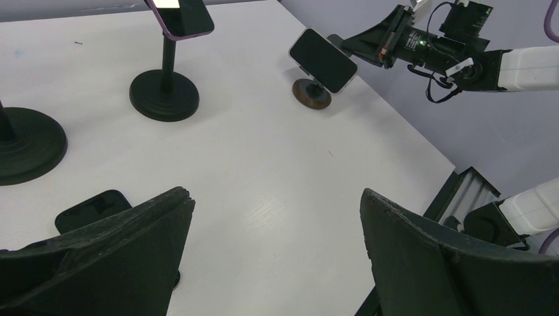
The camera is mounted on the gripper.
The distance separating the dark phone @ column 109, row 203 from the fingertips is 12 inches.
